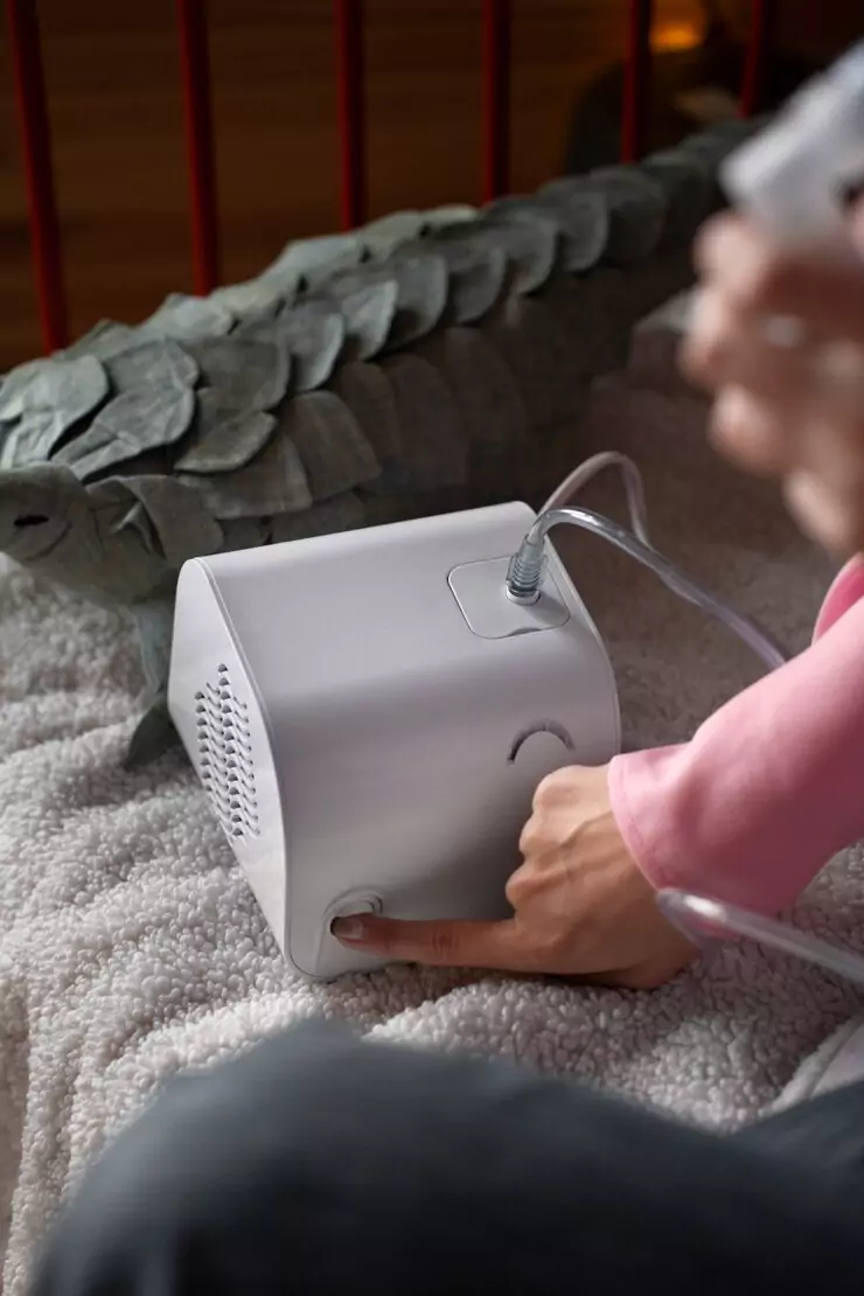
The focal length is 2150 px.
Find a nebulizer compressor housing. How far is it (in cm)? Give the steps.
Location: (397, 708)
Edge pixels: (231, 837), (640, 516)
Size in the image = √((640 - 231)² + (837 - 516)²) = 520 px
Real size ≈ 17.0 cm
Distance from the camera = focal length · real size / size in the image = 2150 · 17.0 / 520 = 70.3 cm
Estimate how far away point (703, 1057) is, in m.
0.684
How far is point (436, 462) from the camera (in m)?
0.818
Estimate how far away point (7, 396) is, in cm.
81.2
